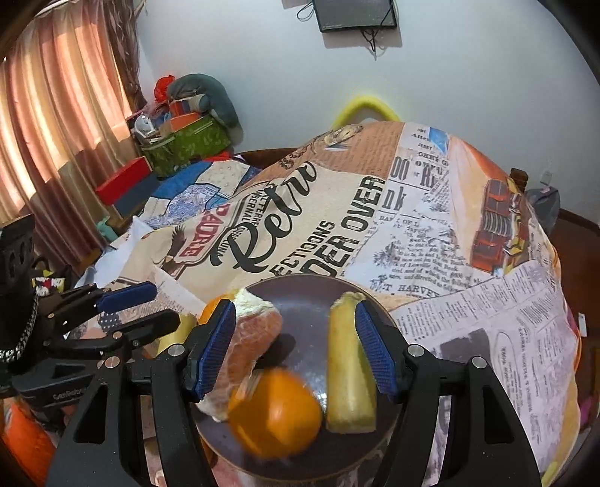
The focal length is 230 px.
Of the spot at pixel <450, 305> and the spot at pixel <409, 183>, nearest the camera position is the spot at pixel <450, 305>.
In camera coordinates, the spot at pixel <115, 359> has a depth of 6.2 cm.
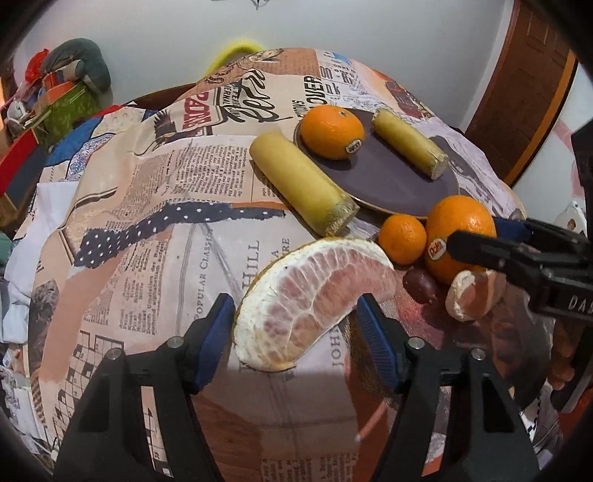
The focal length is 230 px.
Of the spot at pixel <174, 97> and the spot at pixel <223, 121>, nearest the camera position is the spot at pixel <223, 121>.
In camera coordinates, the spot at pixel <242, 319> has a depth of 10.8 cm.
